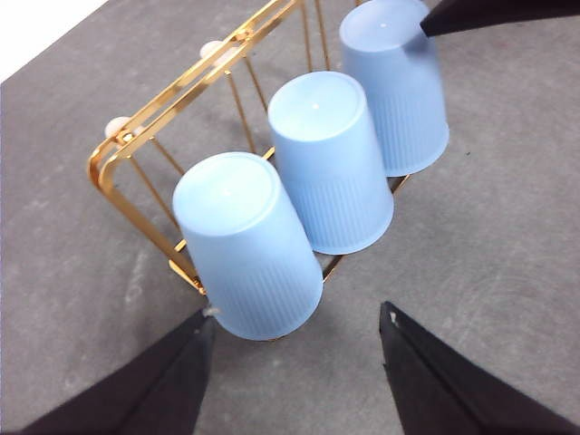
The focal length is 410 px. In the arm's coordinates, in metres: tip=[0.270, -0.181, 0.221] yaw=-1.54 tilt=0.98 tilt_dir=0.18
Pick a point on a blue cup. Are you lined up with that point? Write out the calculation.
Blue cup: at (252, 256)
Where the gripper would land if it went straight down: (365, 423)
Gap right in the picture ~ -0.038 m
Gap up in the picture ~ 0.059 m
Picture right, in the arm's axes = (cos(yaw), sin(yaw)) = (cos(-1.54), sin(-1.54)) = (0.031, -1.000)
Picture up, in the arm's axes = (-sin(yaw), cos(yaw)) = (1.000, 0.031)
Move = gap right * picture right + gap up * picture up = -0.038 * (0.031, -1.000) + 0.059 * (1.000, 0.031) = (0.058, 0.040) m
New position = tip + move = (0.270, -0.181) + (0.058, 0.040) = (0.328, -0.141) m
Distance to move = sqrt(0.058**2 + 0.040**2) = 0.070 m
Lined up (within 0.02 m)? 0.070 >= 0.02, so no
